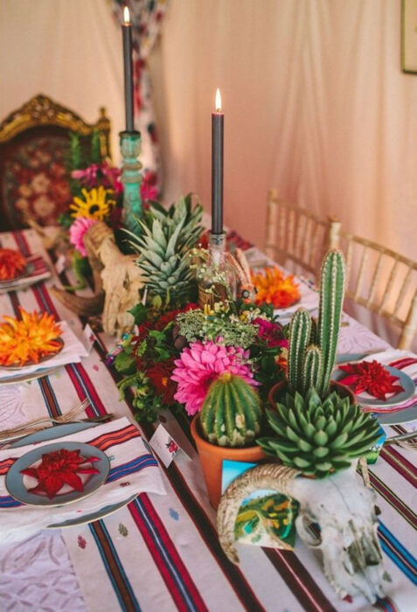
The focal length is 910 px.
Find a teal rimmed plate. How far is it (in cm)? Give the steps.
Location: (59, 498)
Edges: (5, 484), (109, 464)
Apparent size = sqrt((109 - 5)^2 + (484 - 464)^2) = 106 px
Real size ≈ 16.8 cm
Depth = focal length * real size / apparent size = 910 * 16.8 / 106 = 144.2 cm
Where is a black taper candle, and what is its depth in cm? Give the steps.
Location: (217, 169)
Edges: (217, 233), (218, 92)
Apparent size = sqrt((218 - 217)^2 + (233 - 92)^2) = 141 px
Real size ≈ 23.5 cm
Depth = focal length * real size / apparent size = 910 * 23.5 / 141 = 151.7 cm
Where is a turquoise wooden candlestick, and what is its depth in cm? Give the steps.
Location: (131, 179)
Edges: (129, 132), (134, 232)
Apparent size = sqrt((134 - 129)^2 + (232 - 132)^2) = 100 px
Real size ≈ 22.9 cm
Depth = focal length * real size / apparent size = 910 * 22.9 / 100 = 208.4 cm
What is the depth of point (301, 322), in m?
1.392
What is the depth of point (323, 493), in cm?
125.9
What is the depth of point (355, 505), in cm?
125.1
